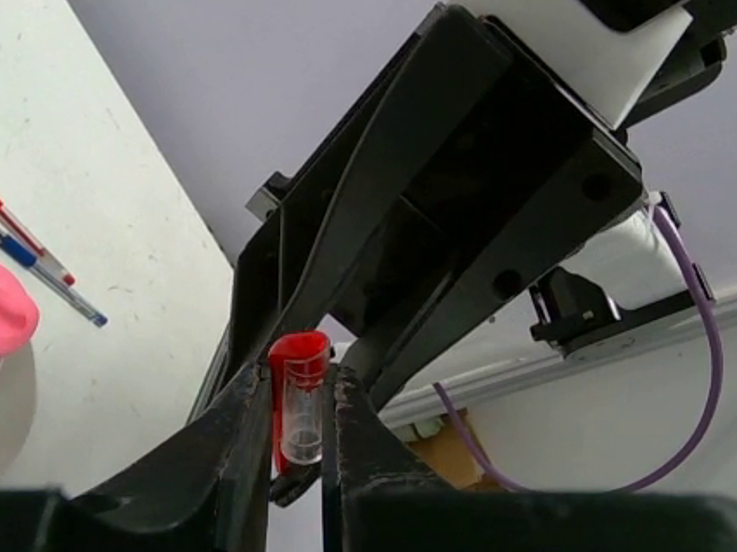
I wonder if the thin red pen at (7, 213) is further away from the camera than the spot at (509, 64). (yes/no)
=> yes
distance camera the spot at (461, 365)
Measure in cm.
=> around 92 centimeters
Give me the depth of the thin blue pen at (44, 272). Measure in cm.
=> around 52 centimeters
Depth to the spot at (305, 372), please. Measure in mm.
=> around 138 millimeters
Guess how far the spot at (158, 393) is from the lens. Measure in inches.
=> around 24 inches
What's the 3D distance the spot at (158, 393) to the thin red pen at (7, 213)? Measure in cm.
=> around 21 centimeters
